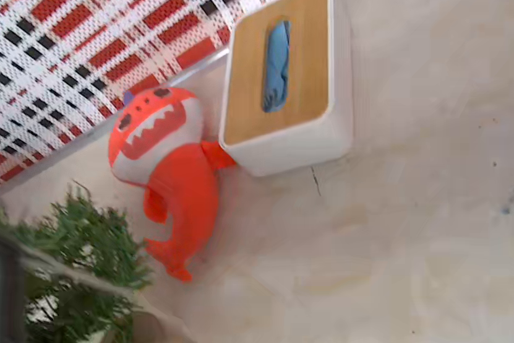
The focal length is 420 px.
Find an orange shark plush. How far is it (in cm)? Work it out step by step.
Location: (160, 158)
Edge pixels: (141, 94), (206, 242)
Size in the image = √((206 − 141)² + (242 − 94)²) = 162 px
Real size ≈ 18.0 cm
Distance from the camera = focal length × real size / size in the image = 420 × 18.0 / 162 = 46.7 cm
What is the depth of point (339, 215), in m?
0.39
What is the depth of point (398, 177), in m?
0.38
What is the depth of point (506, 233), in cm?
31.1
